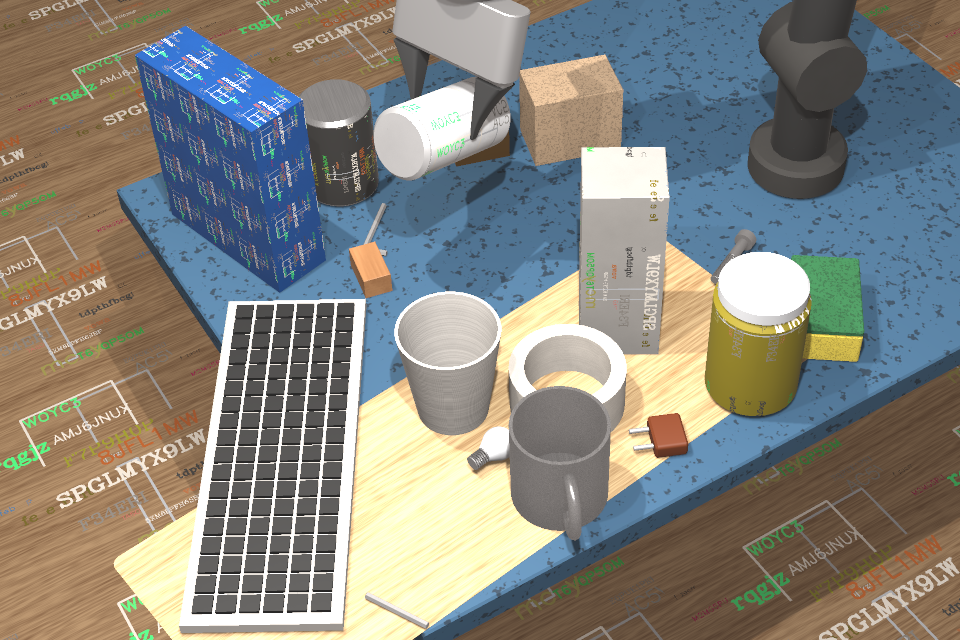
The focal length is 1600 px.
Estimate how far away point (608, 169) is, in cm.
134.7
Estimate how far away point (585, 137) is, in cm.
163.6
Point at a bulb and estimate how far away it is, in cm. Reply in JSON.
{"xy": [491, 448], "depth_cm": 136.4}
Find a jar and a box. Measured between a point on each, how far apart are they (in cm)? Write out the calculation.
Jar: pixel (757, 333), depth ≈ 132.5 cm
Box: pixel (233, 156), depth ≈ 143.9 cm
Difference across the image ≈ 48.0 cm
Depth difference = 143.9 − 132.5 = 11.4 cm
Total distance = √(difference across the image² + depth difference²) = √(48.0² + 11.4²) = 49.3 cm
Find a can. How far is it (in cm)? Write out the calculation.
Position in the image: (341, 141)
Opposite edges: (331, 80), (353, 203)
Span in the image = √((353 − 331)² + (203 − 80)²) = 125 px
True span ≈ 12.5 cm
Depth = focal length × true span ÷ span in the image = 1600 × 12.5 ÷ 125 = 160.0 cm
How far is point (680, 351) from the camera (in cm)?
146.4
